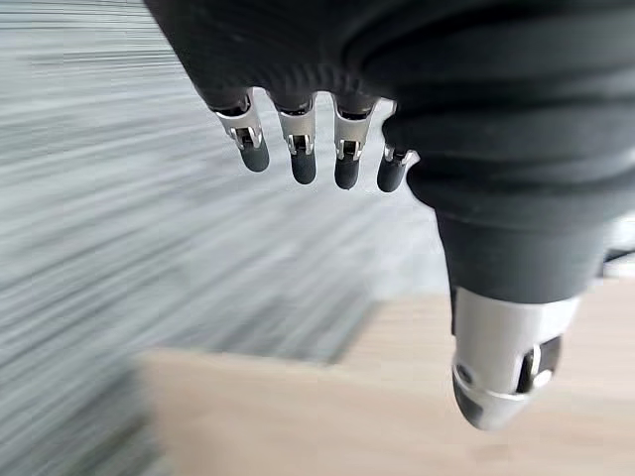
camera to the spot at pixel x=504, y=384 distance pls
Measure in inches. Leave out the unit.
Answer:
3.2
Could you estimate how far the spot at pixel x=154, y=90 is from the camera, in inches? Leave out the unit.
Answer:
27.8
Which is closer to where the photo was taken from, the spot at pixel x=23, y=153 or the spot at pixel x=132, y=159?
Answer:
spot at pixel x=23, y=153
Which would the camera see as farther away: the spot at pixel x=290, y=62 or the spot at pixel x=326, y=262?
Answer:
spot at pixel x=326, y=262
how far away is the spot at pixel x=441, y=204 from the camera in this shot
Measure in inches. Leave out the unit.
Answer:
2.4
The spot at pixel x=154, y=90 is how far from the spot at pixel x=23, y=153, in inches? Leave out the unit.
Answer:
11.9
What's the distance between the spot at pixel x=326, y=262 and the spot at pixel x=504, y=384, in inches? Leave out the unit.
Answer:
37.0
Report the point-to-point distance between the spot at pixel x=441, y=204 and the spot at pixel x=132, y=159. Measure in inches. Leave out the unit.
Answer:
29.1
